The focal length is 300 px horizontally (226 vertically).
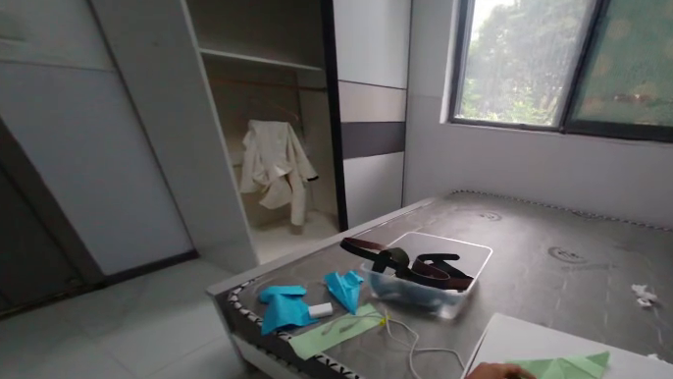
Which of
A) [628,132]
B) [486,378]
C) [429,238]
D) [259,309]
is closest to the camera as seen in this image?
[486,378]

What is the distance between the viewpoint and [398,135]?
1956 mm

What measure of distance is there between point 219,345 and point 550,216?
163.5 centimetres

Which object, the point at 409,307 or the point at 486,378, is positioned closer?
the point at 486,378

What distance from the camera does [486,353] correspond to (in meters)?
0.45

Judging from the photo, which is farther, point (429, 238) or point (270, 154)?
point (270, 154)

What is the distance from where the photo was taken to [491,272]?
876 millimetres

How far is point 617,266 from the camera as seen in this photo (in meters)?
0.80

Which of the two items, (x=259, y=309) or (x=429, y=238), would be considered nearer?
(x=259, y=309)

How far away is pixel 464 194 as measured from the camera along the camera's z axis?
175.8 cm

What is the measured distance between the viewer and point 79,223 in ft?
5.65

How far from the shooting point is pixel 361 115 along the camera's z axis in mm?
1674

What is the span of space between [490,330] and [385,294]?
0.34 metres

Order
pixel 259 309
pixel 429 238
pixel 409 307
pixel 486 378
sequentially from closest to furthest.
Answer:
pixel 486 378
pixel 409 307
pixel 259 309
pixel 429 238

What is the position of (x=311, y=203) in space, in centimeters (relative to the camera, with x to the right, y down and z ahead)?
(-15.1, 13.8, 238.4)

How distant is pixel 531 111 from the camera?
2.17m

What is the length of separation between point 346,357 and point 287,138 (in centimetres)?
127.5

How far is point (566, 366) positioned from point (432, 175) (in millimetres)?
1632

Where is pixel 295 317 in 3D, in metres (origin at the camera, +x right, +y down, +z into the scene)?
(-0.095, 0.409, 0.772)

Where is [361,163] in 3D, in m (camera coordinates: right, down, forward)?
(0.151, -0.189, 1.797)

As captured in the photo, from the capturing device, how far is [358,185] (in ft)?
6.06

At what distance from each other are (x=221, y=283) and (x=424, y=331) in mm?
608

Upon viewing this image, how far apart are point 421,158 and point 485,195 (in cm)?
52.3
